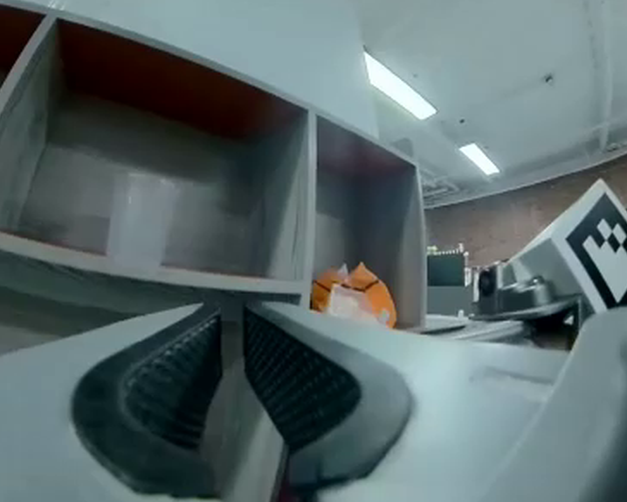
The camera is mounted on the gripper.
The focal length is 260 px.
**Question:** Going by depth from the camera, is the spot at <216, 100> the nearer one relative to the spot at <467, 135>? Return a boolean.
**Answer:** true

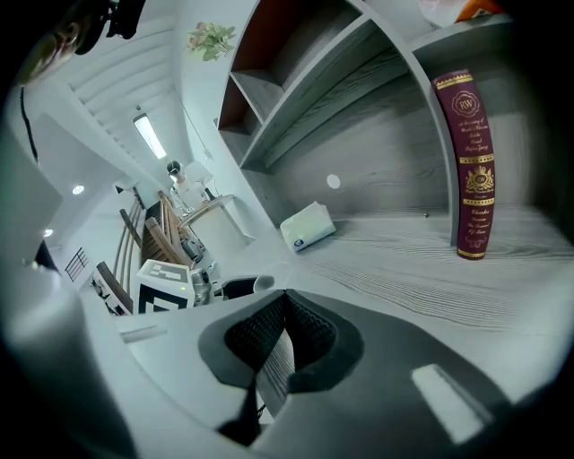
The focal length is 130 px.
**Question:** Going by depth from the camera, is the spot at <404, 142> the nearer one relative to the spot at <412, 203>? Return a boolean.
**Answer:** true

